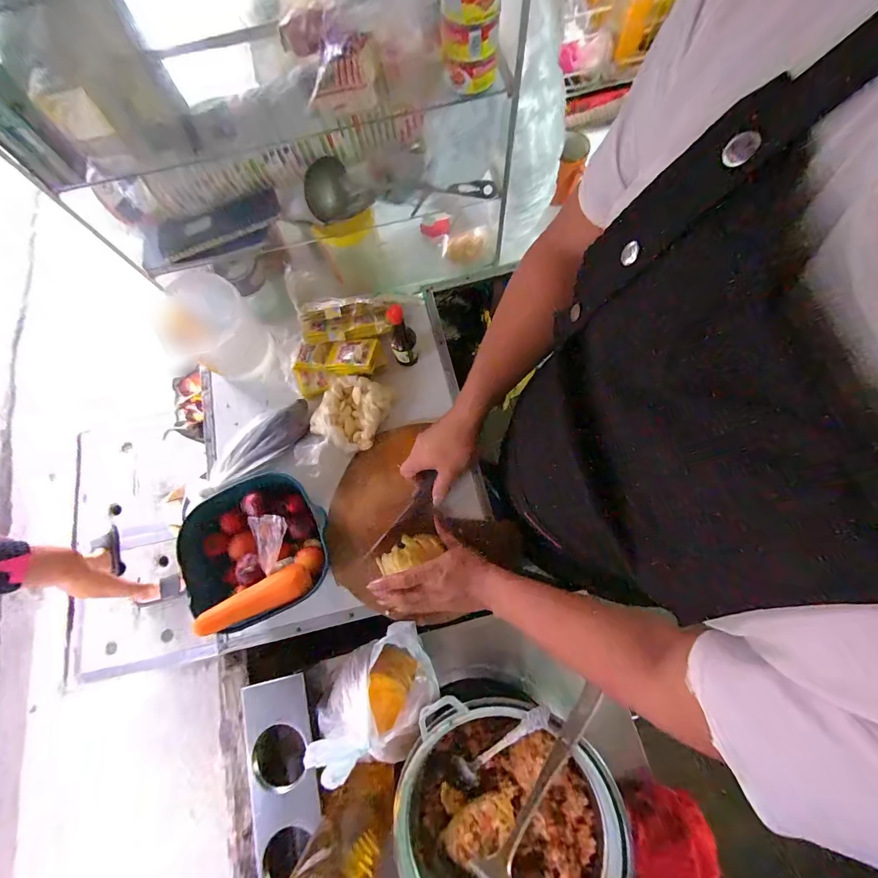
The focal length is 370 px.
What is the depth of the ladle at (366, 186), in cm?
59.1
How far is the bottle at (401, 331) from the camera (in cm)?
65.9
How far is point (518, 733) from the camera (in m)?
0.485
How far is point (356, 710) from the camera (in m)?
0.466
